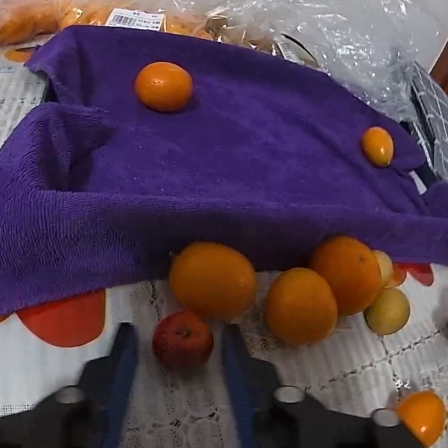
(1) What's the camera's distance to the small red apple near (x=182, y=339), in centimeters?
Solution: about 11.5 centimeters
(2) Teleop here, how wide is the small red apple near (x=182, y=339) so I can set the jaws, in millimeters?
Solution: about 23 millimeters
